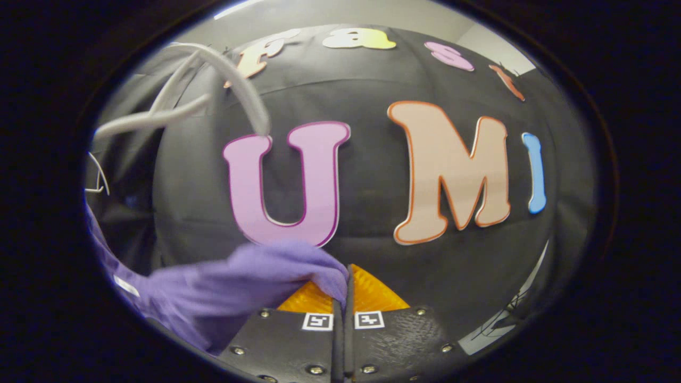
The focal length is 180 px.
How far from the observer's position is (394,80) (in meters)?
0.29

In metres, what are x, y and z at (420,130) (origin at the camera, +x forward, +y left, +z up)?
(0.266, -0.143, 0.136)

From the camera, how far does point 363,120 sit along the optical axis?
0.29 m

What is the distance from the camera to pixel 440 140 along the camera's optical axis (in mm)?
268

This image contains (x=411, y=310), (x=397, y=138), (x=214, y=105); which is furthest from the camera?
(x=214, y=105)

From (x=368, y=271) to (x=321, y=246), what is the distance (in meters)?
0.11

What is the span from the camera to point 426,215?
284 mm

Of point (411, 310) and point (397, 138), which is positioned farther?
point (397, 138)

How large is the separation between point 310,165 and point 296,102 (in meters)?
0.17

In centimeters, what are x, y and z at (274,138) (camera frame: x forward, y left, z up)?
(32.0, 14.2, 13.6)

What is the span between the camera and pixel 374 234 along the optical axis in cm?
29.9

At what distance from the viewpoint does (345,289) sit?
0.310 feet

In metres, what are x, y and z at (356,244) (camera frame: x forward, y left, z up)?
(0.302, -0.027, -0.104)

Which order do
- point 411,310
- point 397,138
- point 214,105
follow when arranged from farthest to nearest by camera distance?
point 214,105
point 397,138
point 411,310

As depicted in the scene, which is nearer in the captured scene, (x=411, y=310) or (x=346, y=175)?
(x=411, y=310)

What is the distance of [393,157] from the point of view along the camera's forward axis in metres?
0.29

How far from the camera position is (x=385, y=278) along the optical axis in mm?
294

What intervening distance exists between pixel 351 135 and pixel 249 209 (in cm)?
27.1

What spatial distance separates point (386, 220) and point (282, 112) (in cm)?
33.2

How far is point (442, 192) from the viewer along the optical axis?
281 mm

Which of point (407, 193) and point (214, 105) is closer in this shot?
point (407, 193)

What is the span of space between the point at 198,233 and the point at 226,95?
439mm

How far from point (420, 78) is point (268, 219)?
52.1 cm
